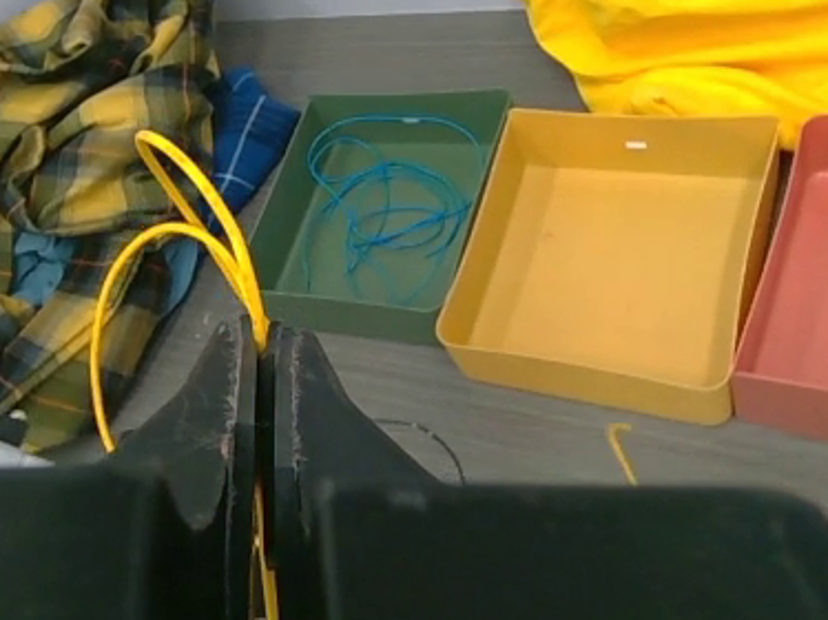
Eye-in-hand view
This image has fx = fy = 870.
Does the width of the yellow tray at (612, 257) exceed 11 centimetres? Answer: Yes.
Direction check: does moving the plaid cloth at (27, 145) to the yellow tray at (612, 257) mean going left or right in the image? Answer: right
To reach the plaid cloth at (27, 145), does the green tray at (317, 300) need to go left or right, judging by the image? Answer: left
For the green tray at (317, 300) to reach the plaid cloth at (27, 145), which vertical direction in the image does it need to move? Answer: up
